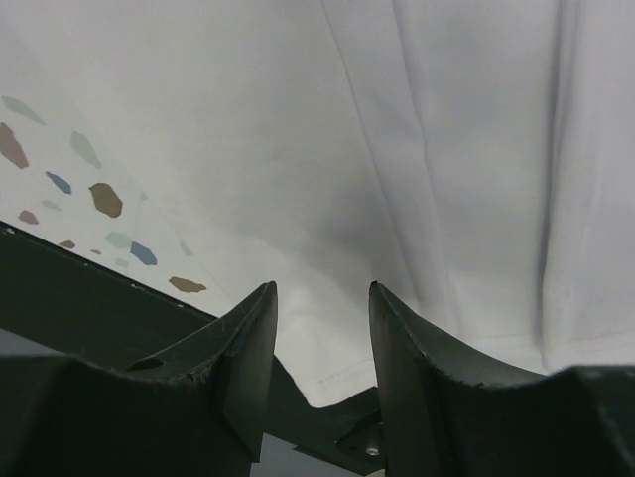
Prompt: How far would I have to move to get from the spot at pixel (473, 373) to the spot at pixel (570, 265) in a straight line, in m?
Response: Around 0.105 meters.

Prompt: Determine the distance from the spot at pixel (400, 368) to the spot at pixel (403, 288). Answer in m.
Response: Roughly 0.085 meters in a straight line.

Prompt: How far off is the spot at pixel (400, 368) from whoever took this picture, in m?
Response: It's roughly 0.087 meters from the lens.

Prompt: From this vantage point, how far off is the spot at pixel (569, 83), in m?
Response: Roughly 0.104 meters.

Prompt: Could you estimate how far the spot at pixel (473, 373) is from the camera, in m?
Response: Depth: 0.065 meters.

